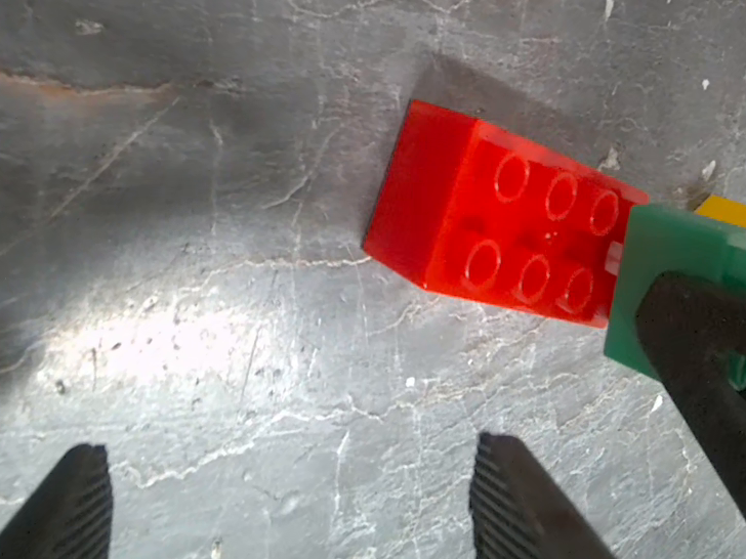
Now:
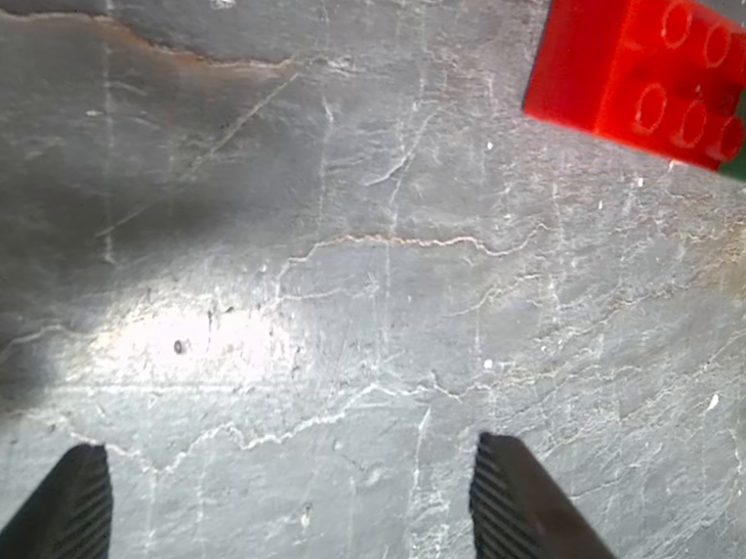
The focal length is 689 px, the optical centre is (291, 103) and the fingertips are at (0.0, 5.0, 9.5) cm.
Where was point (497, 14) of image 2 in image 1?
[401, 25]
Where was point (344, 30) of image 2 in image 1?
[230, 49]
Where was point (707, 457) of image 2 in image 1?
[653, 458]
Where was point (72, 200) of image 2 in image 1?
out of view
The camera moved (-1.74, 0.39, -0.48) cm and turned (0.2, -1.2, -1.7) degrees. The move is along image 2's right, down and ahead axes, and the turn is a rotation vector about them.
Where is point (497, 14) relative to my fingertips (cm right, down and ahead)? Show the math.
Match in image 1: (401, 25)
Lens distortion: small
Without the rotation = (401, 25) rotated by (-0.2, 1.2, 1.7) degrees = (418, 31)
Disparity in x = 418 - 497 = -79 px
Pixels from centre = 418 - 291 = 127 px
Depth = (focal length * move right - pixels from centre * move ahead) / disparity = (689 * (-1.74) - 127 * (-0.48)) / (-79) = (-1198.86 - (-60.96)) / (-79) = -1137.9 / (-79) = 14.4 cm
Right of the camera: about 4.3 cm
Down from the camera: about -1.7 cm
From the fingertips = (right, down, depth) - fingertips = (4.3, -1.7, 14.4) - (0.0, 5.0, 9.5) = (4.3, -6.7, 4.9) cm
Would the fingertips close on that exact spot? no
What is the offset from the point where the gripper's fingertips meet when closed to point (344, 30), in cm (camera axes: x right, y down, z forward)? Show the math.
Match in image 1: (230, 49)
Lens distortion: small
Without the rotation = (230, 49) rotated by (-0.2, 1.2, 1.7) degrees = (246, 50)
Disparity in x = 246 - 344 = -98 px
Pixels from centre = 246 - 291 = -45 px
Depth = (focal length * move right - pixels from centre * move ahead) / disparity = (689 * (-1.74) - (-45) * (-0.48)) / (-98) = (-1198.86 - 21.6) / (-98) = -1220.46 / (-98) = 12.5 cm
Right of the camera = (x - centre x) * depth / focal length = (344 - 291) * 12.5 / 689 = 1.0 cm
Down from the camera = (y - centre y) * depth / focal length = (30 - 103) * 12.5 / 689 = -1.3 cm
From the fingertips = (right, down, depth) - fingertips = (1.0, -1.3, 12.5) - (0.0, 5.0, 9.5) = (1.0, -6.3, 3.0) cm
Would the fingertips close on that exact spot? no
